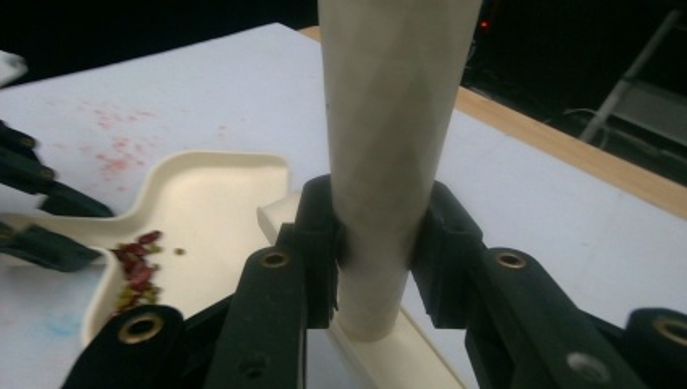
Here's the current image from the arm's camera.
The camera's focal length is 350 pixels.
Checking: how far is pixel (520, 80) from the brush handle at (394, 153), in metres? 1.85
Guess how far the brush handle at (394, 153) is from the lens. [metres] 0.07
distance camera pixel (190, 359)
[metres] 0.06
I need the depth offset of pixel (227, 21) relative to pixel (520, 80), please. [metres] -0.63
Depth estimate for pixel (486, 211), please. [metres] 0.30
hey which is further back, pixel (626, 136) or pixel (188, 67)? pixel (626, 136)
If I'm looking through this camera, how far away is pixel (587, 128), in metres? 1.39
